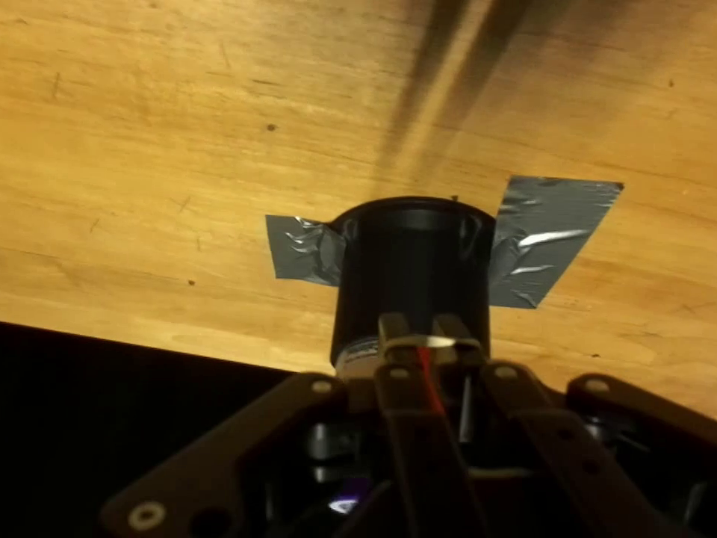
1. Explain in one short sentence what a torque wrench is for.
It tightens bolts or nuts to a specific torque.
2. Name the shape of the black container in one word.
Cylindrical
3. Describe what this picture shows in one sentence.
A robotic gripper reaches toward a black cup-like container held to a wooden surface with strips of grey tape.
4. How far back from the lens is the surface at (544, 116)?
22.1 cm
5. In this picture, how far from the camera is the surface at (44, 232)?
32.6 cm
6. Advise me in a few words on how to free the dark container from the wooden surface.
Peel off the tape first.
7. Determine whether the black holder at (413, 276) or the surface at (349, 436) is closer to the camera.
The surface at (349, 436)
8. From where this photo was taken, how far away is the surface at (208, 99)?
22.4 cm
